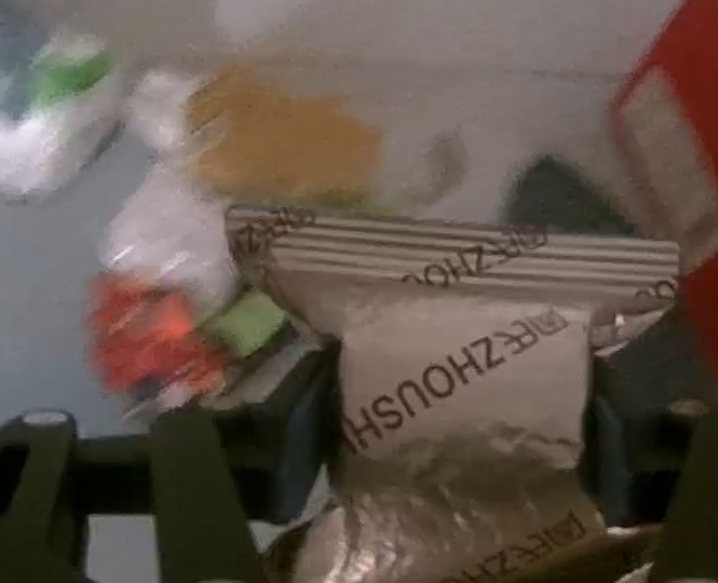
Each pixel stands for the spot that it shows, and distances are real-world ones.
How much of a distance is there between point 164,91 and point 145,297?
0.088m

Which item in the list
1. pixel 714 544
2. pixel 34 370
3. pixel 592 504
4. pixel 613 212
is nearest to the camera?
pixel 714 544

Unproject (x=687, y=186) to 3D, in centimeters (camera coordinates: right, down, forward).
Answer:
(15.1, -4.7, 34.9)

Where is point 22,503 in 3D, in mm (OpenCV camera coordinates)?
(-37, 24, 80)

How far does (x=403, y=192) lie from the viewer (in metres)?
0.345

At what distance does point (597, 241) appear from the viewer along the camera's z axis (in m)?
0.150

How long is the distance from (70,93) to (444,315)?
0.195 m

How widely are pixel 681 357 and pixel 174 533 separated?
1.007 ft

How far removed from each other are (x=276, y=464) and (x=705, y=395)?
278 mm

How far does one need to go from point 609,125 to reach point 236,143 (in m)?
0.222

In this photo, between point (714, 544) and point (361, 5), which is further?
point (361, 5)

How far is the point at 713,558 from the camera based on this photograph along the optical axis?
2.62 inches

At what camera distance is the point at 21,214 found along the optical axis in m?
0.293

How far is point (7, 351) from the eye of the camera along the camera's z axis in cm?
26.7

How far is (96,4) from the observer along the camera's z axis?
0.352 metres

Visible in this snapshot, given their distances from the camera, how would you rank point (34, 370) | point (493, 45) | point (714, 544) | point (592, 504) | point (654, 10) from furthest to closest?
1. point (654, 10)
2. point (493, 45)
3. point (34, 370)
4. point (592, 504)
5. point (714, 544)

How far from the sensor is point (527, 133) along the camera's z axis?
38.2cm

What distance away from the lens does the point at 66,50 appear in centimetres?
27.2

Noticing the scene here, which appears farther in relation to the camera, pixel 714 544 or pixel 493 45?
pixel 493 45

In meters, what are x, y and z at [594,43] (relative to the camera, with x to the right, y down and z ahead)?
(0.134, -0.141, 0.433)

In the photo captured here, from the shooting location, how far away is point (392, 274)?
14.6 cm

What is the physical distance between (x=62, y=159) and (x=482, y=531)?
0.728ft

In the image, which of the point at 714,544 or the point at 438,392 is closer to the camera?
the point at 714,544
